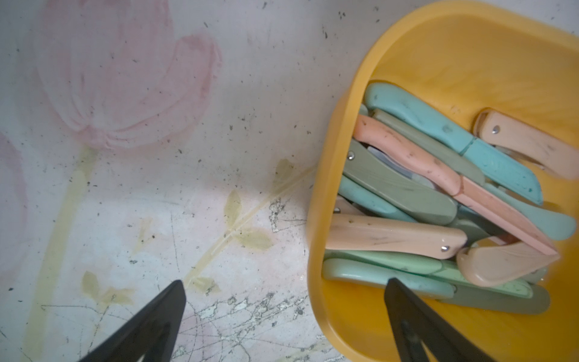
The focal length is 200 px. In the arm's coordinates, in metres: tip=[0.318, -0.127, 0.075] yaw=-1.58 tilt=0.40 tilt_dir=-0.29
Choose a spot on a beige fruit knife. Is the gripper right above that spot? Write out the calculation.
Beige fruit knife: pixel (356, 231)
Where the gripper would land: (277, 240)
Gap right in the image ≈ 0.046 m
Gap up in the image ≈ 0.017 m
Image right, in the arm's axes = (cos(yaw), sin(yaw)) = (cos(-1.58), sin(-1.58)) = (-0.009, -1.000)
Image up, in the arm's axes = (-sin(yaw), cos(yaw)) = (1.000, -0.009)
Move = gap right × image right + gap up × image up = 0.046 × (-0.009, -1.000) + 0.017 × (1.000, -0.009) = (0.017, -0.046) m
Goal = tip + move = (0.318, -0.127) + (0.017, -0.046) = (0.335, -0.173) m
Length of the move = √(0.017² + (-0.046)²) = 0.049 m
Lined up (within 0.02 m)? 0.049 ≥ 0.02, so no
